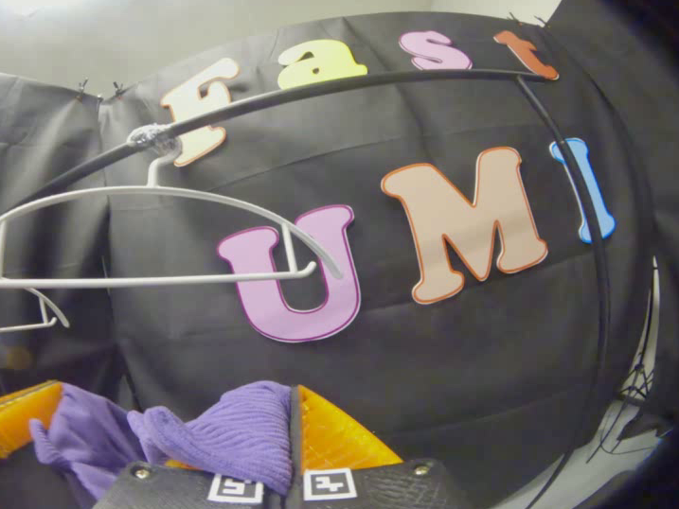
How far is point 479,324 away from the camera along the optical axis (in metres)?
0.583

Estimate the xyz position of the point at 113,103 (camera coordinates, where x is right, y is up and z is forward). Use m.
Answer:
(-0.755, 0.627, 0.718)

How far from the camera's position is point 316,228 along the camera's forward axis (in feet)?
2.012

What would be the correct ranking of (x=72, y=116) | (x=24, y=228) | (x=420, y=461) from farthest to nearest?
(x=72, y=116), (x=24, y=228), (x=420, y=461)

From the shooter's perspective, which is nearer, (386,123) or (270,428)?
(270,428)

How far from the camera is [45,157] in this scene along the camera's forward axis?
47.3 cm

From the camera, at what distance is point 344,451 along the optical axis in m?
0.081

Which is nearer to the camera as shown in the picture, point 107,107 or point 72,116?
point 72,116

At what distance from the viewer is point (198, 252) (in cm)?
61.0

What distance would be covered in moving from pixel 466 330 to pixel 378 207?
1.125 ft

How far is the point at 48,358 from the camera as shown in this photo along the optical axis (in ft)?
1.262

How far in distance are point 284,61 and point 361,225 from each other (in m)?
0.586

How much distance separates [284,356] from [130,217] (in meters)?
0.513

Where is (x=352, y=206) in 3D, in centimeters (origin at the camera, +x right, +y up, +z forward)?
(2.9, 11.0, 61.5)

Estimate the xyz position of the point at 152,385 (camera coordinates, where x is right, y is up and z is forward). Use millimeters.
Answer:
(-420, -352, 547)

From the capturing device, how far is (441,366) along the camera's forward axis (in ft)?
1.891

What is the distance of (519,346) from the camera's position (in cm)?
57.2

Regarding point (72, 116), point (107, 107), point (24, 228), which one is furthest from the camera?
point (107, 107)

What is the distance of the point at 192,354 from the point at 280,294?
0.253 m

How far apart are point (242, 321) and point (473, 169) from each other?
619 mm

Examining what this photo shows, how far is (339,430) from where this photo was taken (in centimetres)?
9.5

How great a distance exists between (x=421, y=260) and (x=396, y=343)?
195mm

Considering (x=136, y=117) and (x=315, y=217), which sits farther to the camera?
(x=136, y=117)
